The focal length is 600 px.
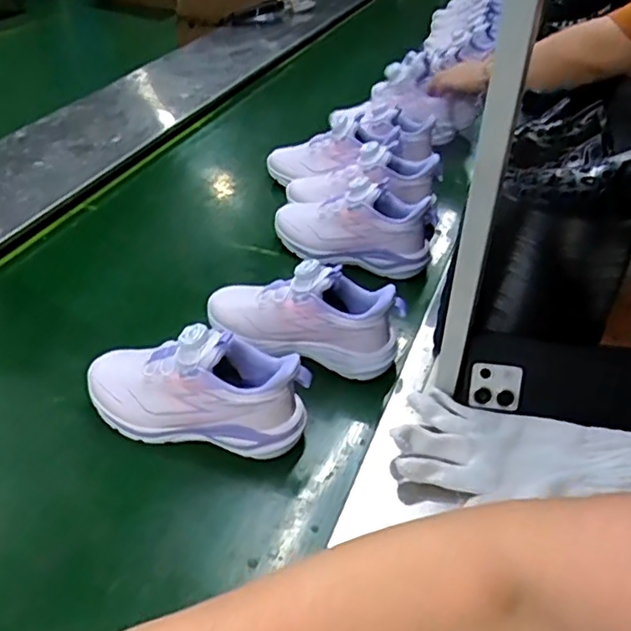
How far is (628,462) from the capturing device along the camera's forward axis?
0.48 metres

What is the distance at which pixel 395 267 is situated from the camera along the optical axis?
0.77 meters

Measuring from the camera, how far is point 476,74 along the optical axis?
1029 millimetres

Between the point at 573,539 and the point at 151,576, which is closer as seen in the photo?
the point at 573,539

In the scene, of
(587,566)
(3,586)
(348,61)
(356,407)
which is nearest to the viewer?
(587,566)

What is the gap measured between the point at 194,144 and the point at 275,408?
756 millimetres

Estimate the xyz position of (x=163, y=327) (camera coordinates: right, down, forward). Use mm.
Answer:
(-173, 14, 678)

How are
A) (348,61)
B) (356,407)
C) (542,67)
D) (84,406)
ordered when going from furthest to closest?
(348,61)
(542,67)
(356,407)
(84,406)

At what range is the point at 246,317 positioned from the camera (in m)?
0.66

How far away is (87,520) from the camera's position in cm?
50.7

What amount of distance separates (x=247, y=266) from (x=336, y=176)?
20.8cm

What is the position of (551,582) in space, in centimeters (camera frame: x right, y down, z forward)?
(10.6, 12.0, 26.9)

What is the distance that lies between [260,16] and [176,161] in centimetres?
92.8

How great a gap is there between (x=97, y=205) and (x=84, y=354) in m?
0.34

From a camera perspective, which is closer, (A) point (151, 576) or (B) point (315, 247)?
(A) point (151, 576)

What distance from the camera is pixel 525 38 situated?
0.36 meters

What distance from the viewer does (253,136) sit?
116.3 cm

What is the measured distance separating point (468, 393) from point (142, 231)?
0.53 m

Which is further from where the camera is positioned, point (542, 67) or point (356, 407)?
point (542, 67)

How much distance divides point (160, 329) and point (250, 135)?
2.028ft

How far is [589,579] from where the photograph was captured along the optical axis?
26.1 centimetres

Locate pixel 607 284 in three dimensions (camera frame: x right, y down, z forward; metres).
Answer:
(0.261, -0.028, 0.533)

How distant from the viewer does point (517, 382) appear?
1.820 ft
